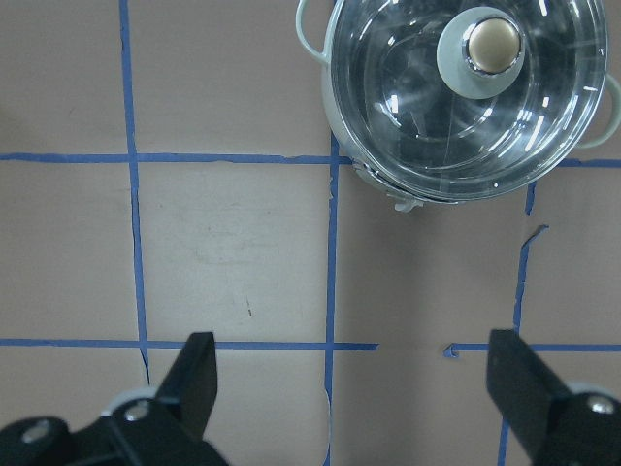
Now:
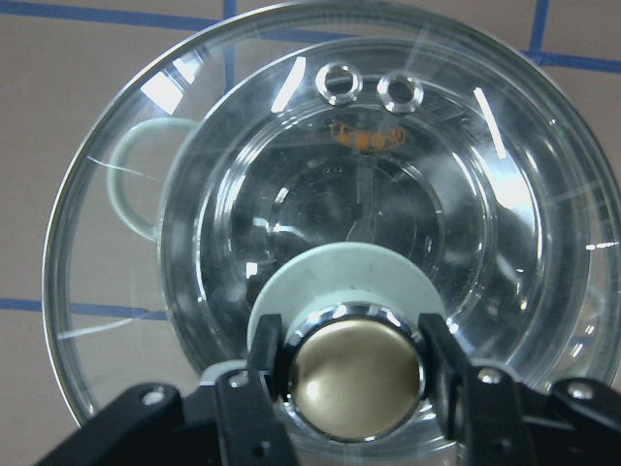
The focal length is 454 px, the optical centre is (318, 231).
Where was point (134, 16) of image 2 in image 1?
out of view
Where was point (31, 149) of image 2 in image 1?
[199, 38]
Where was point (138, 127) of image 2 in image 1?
out of view
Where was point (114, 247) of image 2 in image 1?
[260, 109]
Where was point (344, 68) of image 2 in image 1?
out of view
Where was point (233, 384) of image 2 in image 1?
on the gripper
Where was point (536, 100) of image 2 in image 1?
out of view
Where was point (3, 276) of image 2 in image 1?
[181, 136]
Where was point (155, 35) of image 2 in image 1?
out of view
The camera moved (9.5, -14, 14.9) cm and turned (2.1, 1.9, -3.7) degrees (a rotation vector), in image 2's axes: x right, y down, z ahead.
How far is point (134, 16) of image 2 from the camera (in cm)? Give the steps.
Match in image 1: out of view, so can't triangulate
Depth ~ 35.0 cm
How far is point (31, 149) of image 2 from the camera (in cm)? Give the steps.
Match in image 1: (199, 38)
Lens distortion: small
With the camera's turn undone = (199, 38) rotated by (-2.1, -1.9, 3.7) degrees = (197, 48)
Parallax in x = 197 - 31 = 166 px
Pixels from centre = 197 - 318 = -121 px
Depth = (focal length * move right - pixels from centre * move ahead) / parallax = (454 * 9.5 - (-121) * 14.9) / 166 = (4313 - (-1802.9)) / 166 = 6115.9 / 166 = 36.8 cm
